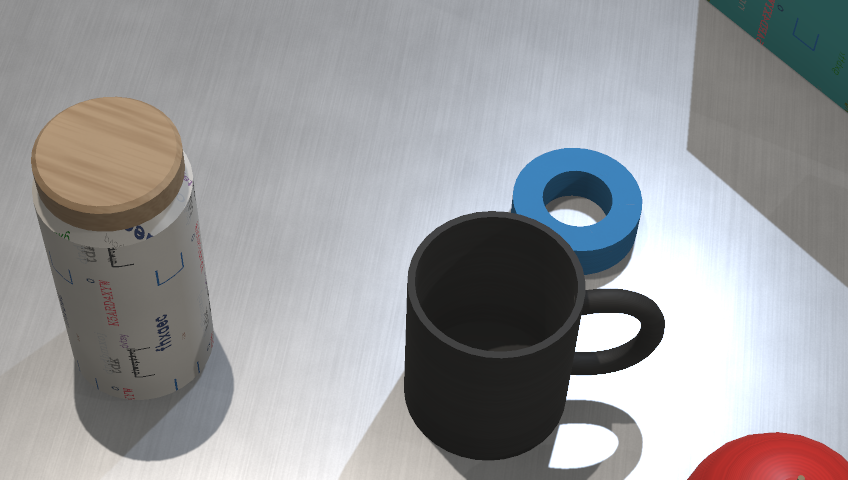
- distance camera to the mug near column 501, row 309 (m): 0.756
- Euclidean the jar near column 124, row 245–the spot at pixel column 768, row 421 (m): 0.289
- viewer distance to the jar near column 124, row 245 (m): 0.645
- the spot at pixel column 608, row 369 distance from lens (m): 0.730
